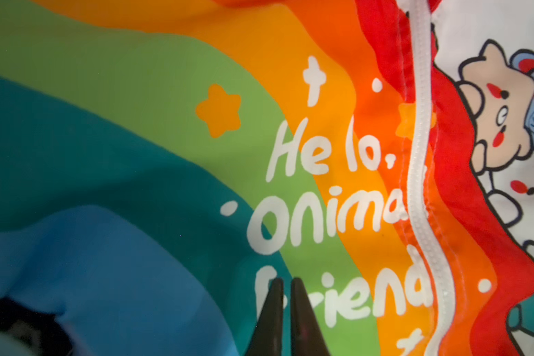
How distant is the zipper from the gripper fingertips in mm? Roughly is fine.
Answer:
95 millimeters.
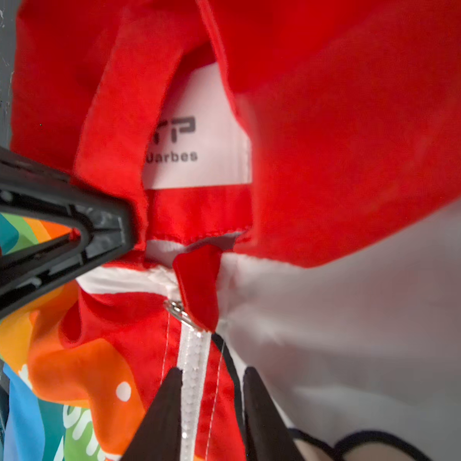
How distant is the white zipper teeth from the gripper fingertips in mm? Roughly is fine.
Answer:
16 millimeters.
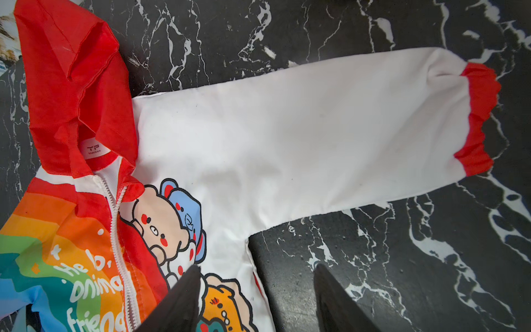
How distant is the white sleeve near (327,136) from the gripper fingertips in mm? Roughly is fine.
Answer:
138 millimeters.
